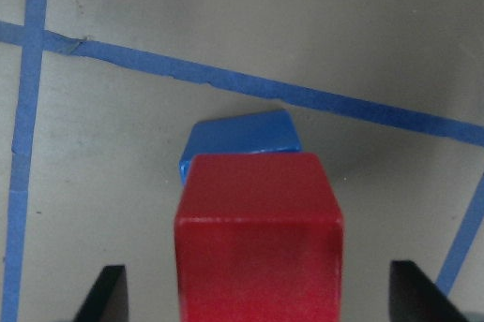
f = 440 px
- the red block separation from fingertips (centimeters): 5
